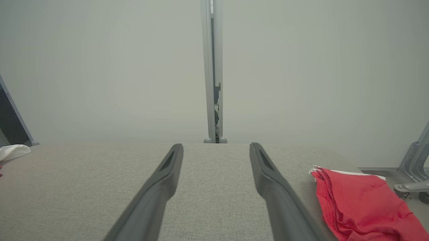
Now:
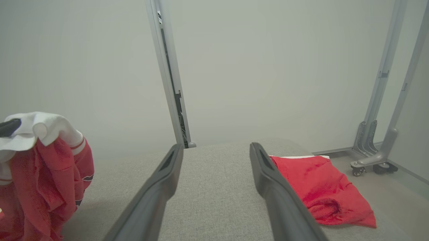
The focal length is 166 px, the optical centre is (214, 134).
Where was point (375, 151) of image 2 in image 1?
[425, 177]
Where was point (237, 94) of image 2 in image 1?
[278, 94]
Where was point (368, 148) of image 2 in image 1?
[417, 172]
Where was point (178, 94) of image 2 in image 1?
[218, 87]
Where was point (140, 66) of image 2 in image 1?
[185, 55]
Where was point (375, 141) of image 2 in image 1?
[425, 166]
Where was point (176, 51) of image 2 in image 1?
[223, 42]
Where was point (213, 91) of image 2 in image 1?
[254, 88]
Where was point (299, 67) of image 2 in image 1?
[354, 72]
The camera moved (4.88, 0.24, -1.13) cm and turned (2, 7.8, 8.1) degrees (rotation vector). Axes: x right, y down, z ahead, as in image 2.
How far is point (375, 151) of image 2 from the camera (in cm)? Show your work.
In image 1: (425, 177)
Lens distortion: too large to triangulate
Estimated depth ≈ 89.3 cm
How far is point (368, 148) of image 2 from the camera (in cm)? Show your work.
In image 1: (417, 172)
Lens distortion: too large to triangulate
Estimated depth ≈ 91.8 cm
